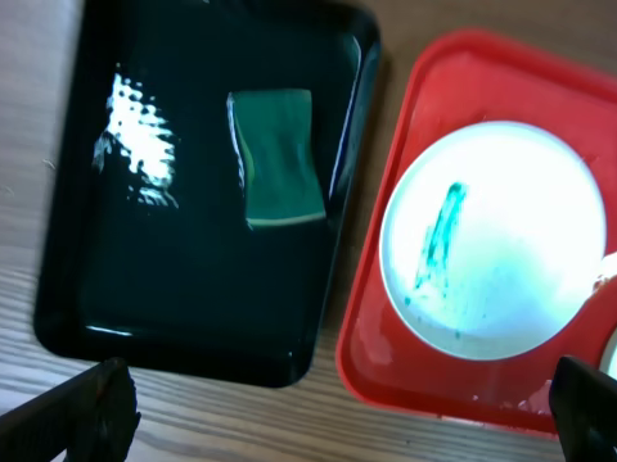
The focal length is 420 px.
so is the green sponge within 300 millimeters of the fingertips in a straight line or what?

yes

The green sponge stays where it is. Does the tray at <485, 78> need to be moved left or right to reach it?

left

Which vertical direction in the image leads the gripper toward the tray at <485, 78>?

up

